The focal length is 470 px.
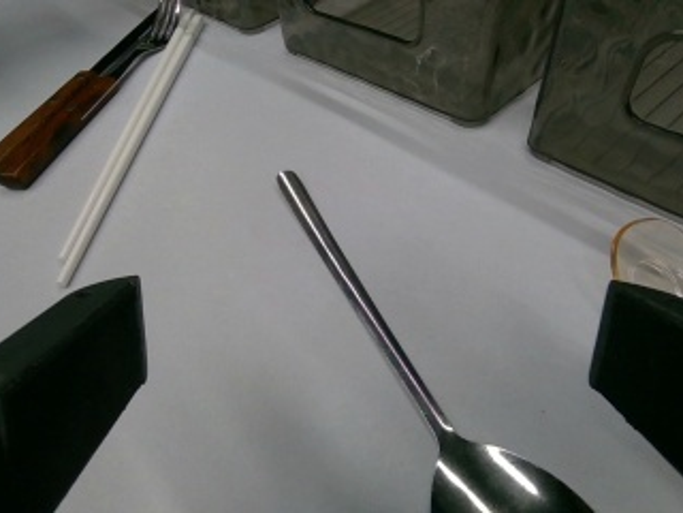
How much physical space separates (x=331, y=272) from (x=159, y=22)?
28.1 centimetres

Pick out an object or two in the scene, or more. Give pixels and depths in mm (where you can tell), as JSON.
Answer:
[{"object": "small clear amber spoon", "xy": [664, 261]}, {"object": "long steel spoon", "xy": [380, 330], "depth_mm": 157}]

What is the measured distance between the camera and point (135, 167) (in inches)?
9.21

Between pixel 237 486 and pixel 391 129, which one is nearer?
pixel 237 486

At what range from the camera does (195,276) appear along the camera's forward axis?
18.1cm

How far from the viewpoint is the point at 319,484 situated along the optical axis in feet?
0.419

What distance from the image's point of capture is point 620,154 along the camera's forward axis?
0.580 ft

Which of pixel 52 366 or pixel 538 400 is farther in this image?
pixel 538 400

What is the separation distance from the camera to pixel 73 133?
0.256 meters

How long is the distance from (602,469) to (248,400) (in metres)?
0.101

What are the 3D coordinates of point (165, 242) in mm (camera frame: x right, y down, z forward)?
(-76, -6, 196)

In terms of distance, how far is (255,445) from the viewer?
0.136 metres

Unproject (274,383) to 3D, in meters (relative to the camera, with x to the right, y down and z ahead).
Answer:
(-0.022, 0.041, 0.148)

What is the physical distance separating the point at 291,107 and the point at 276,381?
160 millimetres

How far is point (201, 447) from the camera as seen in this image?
13.7 cm

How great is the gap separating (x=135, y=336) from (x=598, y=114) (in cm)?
17.4

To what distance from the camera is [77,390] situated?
69mm
